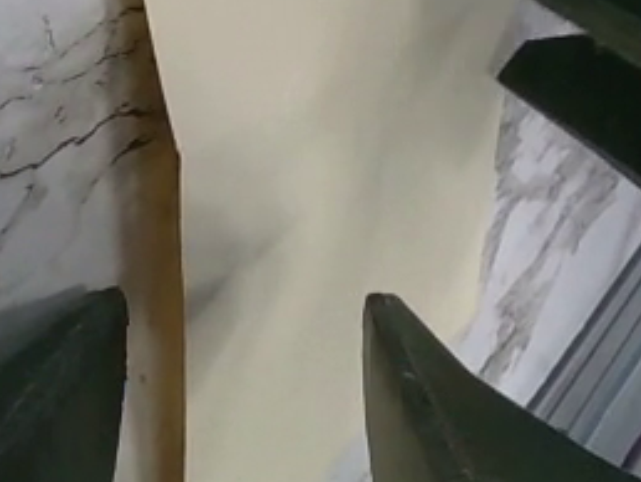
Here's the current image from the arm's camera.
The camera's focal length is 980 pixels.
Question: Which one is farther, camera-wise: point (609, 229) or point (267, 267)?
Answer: Point (609, 229) is deeper.

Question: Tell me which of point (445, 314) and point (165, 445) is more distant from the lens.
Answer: It's point (445, 314).

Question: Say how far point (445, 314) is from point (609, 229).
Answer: I get 0.162 meters.

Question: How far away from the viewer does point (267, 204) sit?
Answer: Approximately 0.182 meters.

